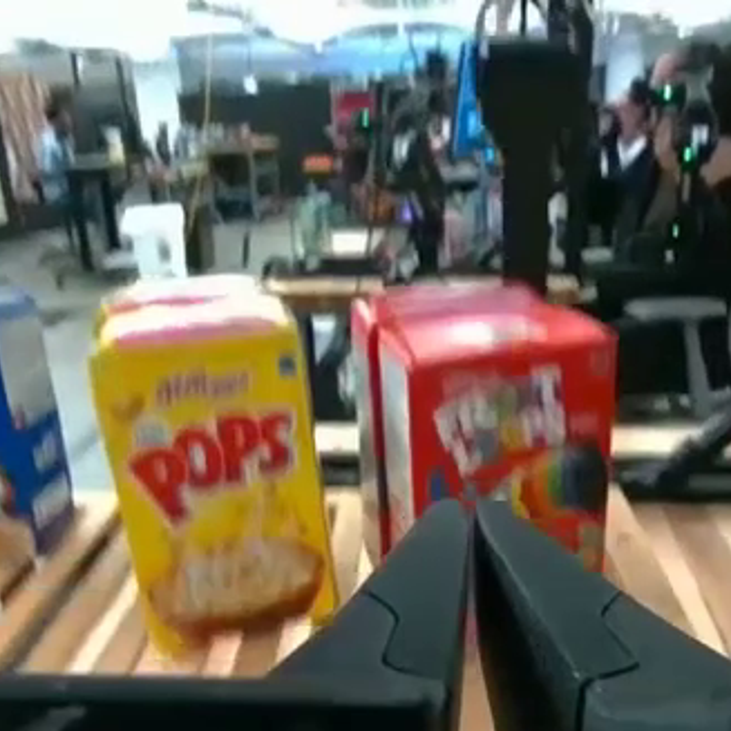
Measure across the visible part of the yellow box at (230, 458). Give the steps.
Actual size ≈ 7.1 cm
Opposite edges: (113, 478), (311, 445)
Apparent size = √((311 − 113)² + (478 − 445)²) = 201 px
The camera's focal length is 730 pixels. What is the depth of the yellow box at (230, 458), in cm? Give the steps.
Distance from the camera = focal length × actual size / apparent size = 730 × 7.1 / 201 = 25.8 cm
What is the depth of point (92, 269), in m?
5.560
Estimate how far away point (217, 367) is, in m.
0.255
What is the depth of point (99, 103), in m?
5.124
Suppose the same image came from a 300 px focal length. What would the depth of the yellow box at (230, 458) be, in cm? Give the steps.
Distance from the camera = focal length × actual size / apparent size = 300 × 7.1 / 201 = 10.6 cm
